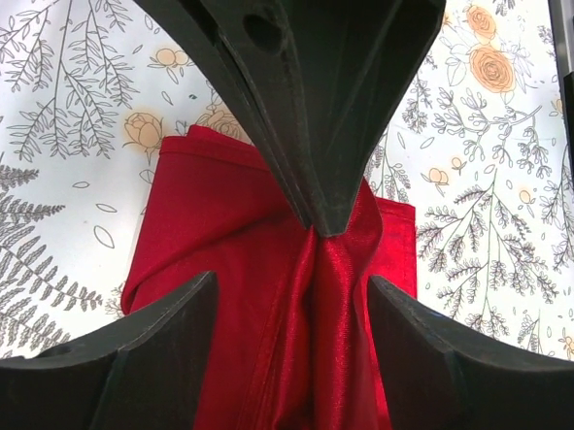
Q: How much lateral travel brings the tool tip in line with the red cloth at (292, 395)? Report lengths in mm. Use signs: + is left.
A: -1
Q: What is the distance between the camera and the red cloth at (292, 395)? Report lengths in mm.
A: 141
